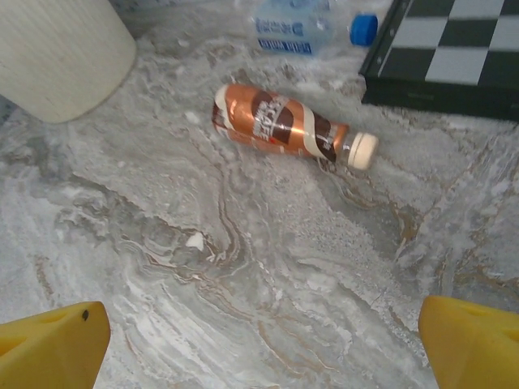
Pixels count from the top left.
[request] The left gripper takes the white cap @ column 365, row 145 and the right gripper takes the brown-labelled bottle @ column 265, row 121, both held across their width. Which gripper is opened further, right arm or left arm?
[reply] right arm
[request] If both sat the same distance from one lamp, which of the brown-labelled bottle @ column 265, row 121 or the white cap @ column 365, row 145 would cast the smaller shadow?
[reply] the white cap
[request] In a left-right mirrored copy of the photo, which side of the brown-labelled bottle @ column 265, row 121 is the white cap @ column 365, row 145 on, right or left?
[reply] left
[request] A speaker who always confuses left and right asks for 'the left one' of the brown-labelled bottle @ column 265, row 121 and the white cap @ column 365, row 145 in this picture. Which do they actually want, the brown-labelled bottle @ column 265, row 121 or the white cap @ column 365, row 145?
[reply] the white cap
